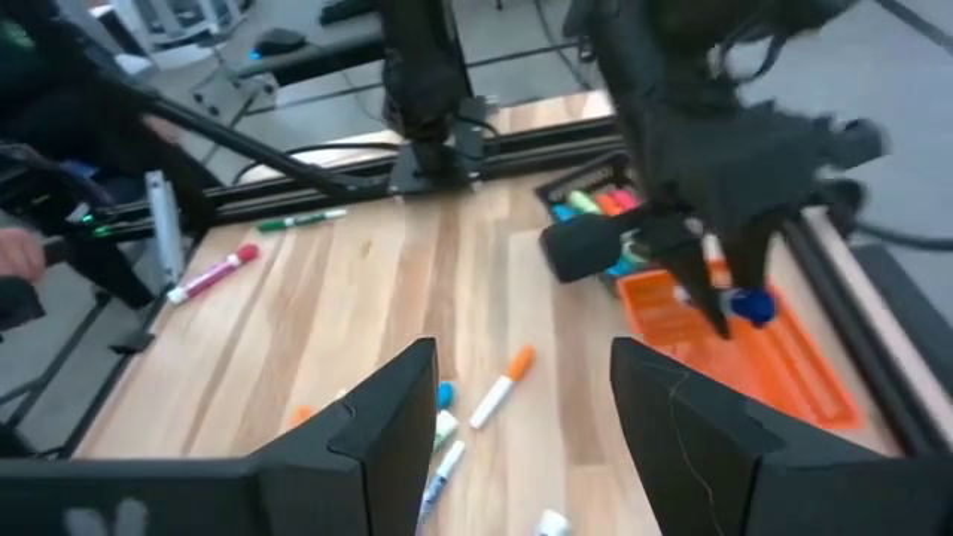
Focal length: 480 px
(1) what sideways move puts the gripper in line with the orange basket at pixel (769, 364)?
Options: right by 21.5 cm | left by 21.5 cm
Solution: right by 21.5 cm
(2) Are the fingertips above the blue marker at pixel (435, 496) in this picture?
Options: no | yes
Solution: yes
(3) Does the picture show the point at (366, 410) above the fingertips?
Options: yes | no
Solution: no
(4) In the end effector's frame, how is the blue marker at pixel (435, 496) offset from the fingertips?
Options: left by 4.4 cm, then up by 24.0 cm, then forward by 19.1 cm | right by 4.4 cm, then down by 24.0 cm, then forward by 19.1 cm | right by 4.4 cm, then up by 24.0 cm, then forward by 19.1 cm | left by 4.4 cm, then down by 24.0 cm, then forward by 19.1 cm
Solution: left by 4.4 cm, then down by 24.0 cm, then forward by 19.1 cm
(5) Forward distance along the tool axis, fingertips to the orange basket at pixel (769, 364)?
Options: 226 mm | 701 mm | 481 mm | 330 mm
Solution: 226 mm
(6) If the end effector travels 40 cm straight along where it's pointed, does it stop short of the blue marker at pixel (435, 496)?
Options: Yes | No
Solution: No
